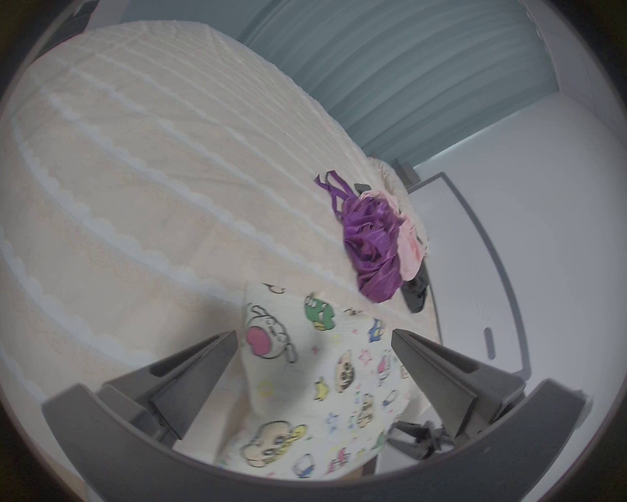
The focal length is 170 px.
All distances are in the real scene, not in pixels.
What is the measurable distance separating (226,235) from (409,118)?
5.381 ft

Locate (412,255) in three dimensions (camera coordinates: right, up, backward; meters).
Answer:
(0.275, -0.013, -0.427)

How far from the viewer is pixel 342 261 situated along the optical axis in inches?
12.12

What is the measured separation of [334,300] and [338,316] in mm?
61

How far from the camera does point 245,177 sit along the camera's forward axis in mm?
213

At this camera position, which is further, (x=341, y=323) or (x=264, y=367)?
(x=341, y=323)

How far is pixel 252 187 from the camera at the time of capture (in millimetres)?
217

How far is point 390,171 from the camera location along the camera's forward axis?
1.048 meters

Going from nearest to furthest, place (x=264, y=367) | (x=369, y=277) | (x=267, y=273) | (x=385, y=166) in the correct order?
(x=264, y=367), (x=267, y=273), (x=369, y=277), (x=385, y=166)

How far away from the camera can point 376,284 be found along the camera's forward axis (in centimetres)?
30.7

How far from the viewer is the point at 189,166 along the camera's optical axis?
0.512ft

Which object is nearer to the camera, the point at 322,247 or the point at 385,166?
the point at 322,247

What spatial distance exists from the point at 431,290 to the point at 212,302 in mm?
1092

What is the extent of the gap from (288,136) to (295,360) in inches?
17.06

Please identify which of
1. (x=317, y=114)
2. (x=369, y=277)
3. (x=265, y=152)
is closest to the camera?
(x=265, y=152)

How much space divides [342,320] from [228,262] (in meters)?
0.143

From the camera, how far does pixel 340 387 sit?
149 mm

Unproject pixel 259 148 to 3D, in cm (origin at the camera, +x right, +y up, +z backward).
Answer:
(-9.4, 17.9, -25.9)

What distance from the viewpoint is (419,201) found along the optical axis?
3.853 feet

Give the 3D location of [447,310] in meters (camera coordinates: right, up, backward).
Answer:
(0.725, -0.319, -0.733)

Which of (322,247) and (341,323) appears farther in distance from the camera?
(322,247)

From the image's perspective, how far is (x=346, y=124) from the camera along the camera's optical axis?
3.754 ft

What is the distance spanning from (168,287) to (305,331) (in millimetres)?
128
